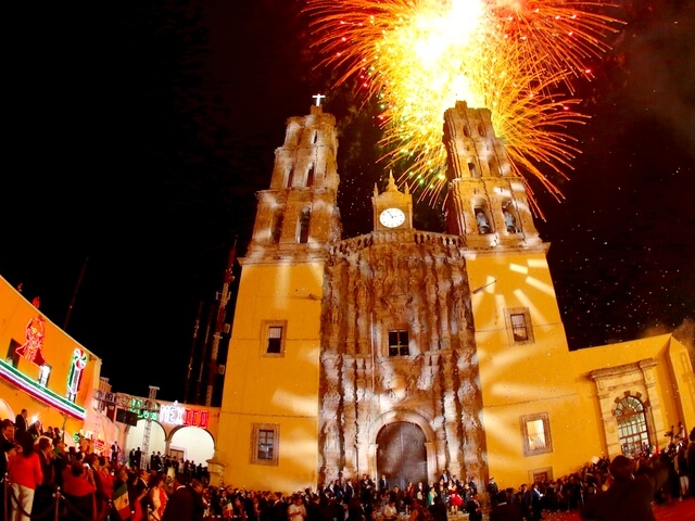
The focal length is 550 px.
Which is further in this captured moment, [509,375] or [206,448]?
[206,448]

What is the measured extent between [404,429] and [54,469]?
17.4 m

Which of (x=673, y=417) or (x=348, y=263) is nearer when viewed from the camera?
(x=673, y=417)

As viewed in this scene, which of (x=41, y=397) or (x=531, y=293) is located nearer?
(x=41, y=397)

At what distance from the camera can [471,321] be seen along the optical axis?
83.8 ft

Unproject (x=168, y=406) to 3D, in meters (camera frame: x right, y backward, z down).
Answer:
(-8.96, -28.59, 7.37)

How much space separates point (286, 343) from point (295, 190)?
9.04 m

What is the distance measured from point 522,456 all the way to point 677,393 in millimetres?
7275

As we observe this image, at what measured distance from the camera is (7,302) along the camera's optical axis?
20057mm

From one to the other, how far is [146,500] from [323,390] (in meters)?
14.3

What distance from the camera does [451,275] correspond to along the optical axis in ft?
88.3

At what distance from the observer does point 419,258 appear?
90.2 ft

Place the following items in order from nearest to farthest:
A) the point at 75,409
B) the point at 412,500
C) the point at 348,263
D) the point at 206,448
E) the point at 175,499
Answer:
the point at 175,499
the point at 412,500
the point at 75,409
the point at 348,263
the point at 206,448

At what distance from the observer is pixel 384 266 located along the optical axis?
90.2 feet

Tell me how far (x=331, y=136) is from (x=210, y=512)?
73.7 feet

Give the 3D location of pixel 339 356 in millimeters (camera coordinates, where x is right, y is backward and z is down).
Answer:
(-337, -24944, 4321)

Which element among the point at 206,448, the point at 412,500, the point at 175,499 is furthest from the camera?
the point at 206,448

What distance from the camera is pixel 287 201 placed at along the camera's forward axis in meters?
29.9

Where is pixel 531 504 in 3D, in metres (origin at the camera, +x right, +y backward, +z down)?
(6.34, -18.62, 8.39)

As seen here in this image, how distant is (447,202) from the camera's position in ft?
103

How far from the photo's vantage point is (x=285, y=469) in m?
22.7

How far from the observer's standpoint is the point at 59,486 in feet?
27.9

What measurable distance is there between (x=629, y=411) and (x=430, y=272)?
35.6 ft
